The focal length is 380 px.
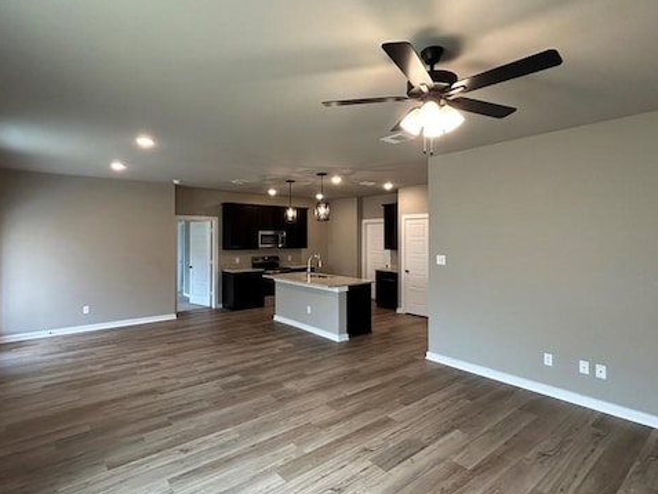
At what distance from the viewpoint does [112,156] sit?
15.5 feet

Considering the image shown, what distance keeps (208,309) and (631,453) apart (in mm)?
7191

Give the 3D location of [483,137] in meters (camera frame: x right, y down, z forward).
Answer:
(1.58, -1.13, 3.83)

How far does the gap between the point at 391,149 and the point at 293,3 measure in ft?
9.48

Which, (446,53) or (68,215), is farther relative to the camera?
(68,215)

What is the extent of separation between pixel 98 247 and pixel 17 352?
6.20ft

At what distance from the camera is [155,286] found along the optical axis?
7.03m

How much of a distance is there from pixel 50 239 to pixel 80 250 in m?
0.44

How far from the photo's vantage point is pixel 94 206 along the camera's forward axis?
6325 mm

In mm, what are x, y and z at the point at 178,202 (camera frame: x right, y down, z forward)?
(-3073, -932, 7698)

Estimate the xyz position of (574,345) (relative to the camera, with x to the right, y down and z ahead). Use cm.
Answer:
(231, 92, 360)

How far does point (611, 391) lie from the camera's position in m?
3.38

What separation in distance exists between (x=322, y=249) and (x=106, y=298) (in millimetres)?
5115

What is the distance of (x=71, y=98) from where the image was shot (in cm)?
278

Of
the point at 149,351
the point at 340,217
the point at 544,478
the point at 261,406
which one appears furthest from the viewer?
the point at 340,217

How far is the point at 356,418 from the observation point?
3.27 metres

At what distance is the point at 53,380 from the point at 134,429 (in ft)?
5.89

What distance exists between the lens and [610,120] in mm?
3280

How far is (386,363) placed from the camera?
4.69 meters

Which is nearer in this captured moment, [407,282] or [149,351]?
[149,351]

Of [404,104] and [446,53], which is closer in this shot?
[446,53]

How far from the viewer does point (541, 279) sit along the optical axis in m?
3.81

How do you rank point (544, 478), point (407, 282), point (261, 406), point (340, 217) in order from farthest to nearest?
point (340, 217) → point (407, 282) → point (261, 406) → point (544, 478)
